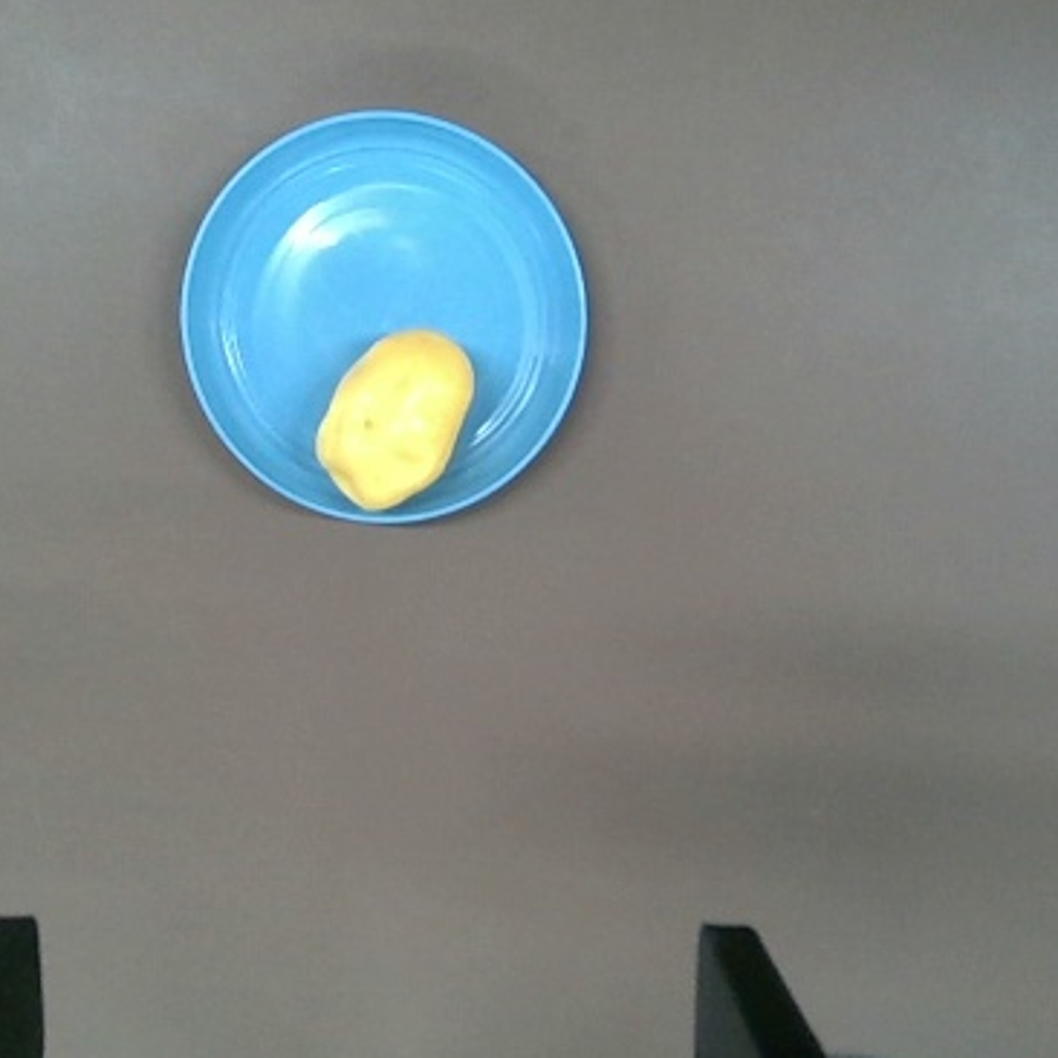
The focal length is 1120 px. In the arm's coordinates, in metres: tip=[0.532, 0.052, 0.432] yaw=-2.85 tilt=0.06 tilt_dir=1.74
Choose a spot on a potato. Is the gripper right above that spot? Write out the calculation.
Potato: pixel (391, 417)
Spot straight below the gripper: (429, 518)
Offset right in the image: about -0.016 m
Offset up in the image: about 0.053 m
Image right, in the arm's axes = (cos(yaw), sin(yaw)) = (cos(-2.85), sin(-2.85)) = (-0.958, -0.287)
Image up, in the arm's axes = (-sin(yaw), cos(yaw)) = (0.287, -0.958)
Move = offset right * image right + offset up * image up = -0.016 * (-0.958, -0.287) + 0.053 * (0.287, -0.958) = (0.031, -0.046) m
Target = tip + move = (0.532, 0.052) + (0.031, -0.046) = (0.563, 0.006) m
Length of the move = sqrt(0.031^2 + (-0.046)^2) = 0.055 m
Lined up (within 0.02 m)? 0.055 >= 0.02, so no
